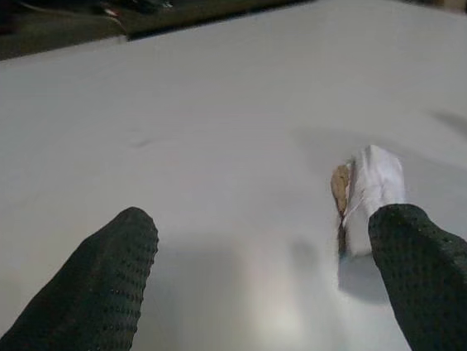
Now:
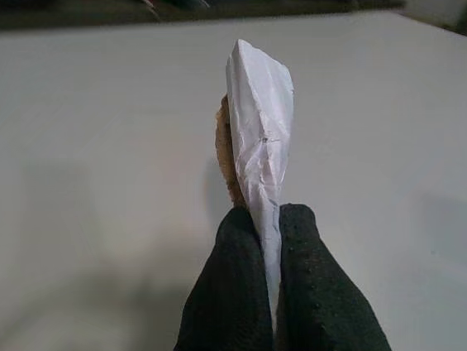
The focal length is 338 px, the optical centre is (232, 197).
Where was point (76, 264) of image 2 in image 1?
hidden
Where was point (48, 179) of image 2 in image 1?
[56, 228]
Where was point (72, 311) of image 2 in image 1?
out of view
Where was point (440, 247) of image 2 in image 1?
out of view
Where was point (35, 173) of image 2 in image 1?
[42, 223]
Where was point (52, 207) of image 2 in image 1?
[65, 258]
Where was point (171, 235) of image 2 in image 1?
[193, 268]
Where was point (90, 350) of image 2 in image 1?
out of view
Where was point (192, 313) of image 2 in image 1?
on the gripper
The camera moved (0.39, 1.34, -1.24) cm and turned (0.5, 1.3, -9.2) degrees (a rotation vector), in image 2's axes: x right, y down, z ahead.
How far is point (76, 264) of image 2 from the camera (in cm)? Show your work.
In image 1: hidden, so can't triangulate
Depth by eye: about 16.5 cm
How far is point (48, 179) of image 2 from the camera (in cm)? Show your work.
In image 1: (56, 228)
Lens distortion: small
With the camera's turn undone = (56, 228) rotated by (-0.5, -1.3, 9.2) degrees = (43, 202)
Parallax in y = 202 - 179 = 23 px
Pixels from centre = 202 - 197 = 5 px
Depth = (focal length * move down - pixels from centre * move ahead) / parallax = (338 * 1.34 - 5 * (-1.24)) / 23 = (452.92 - (-6.2)) / 23 = 459.12 / 23 = 20.0 cm
